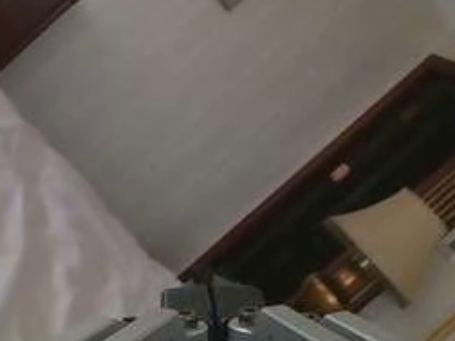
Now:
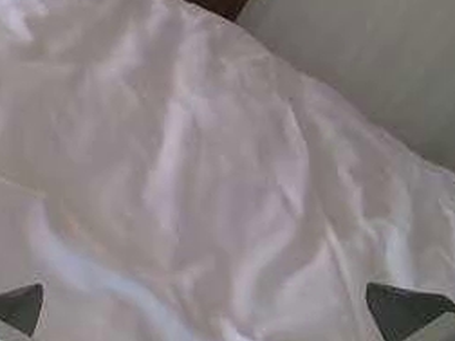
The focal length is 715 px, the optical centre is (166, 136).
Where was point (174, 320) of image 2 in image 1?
out of view
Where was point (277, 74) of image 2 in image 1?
[19, 146]
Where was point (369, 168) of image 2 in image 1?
[88, 269]
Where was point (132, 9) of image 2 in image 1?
out of view
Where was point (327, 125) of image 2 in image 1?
[58, 213]
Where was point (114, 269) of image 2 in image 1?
out of view
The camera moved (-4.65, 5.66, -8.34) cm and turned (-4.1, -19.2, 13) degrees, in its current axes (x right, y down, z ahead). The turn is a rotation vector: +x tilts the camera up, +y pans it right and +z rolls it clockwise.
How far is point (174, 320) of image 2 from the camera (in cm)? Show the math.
Same point in image 1: out of view, so can't triangulate
Estimated depth ≈ 48.7 cm
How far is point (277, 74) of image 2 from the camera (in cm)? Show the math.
Same point in image 1: (19, 146)
Lens distortion: small
Corrected for the turn = (19, 146) rotated by (4.1, 19.2, -13) degrees = (259, 100)
Shift in y = 100 - 74 = 26 px
Pixels from centre = 100 - 136 = -36 px
Depth = (focal length * move down - pixels from centre * move ahead) / shift = (715 * 5.66 - (-36) * (-8.34)) / 26 = (4046.9 - 300.24) / 26 = 3746.66 / 26 = 144.1 cm
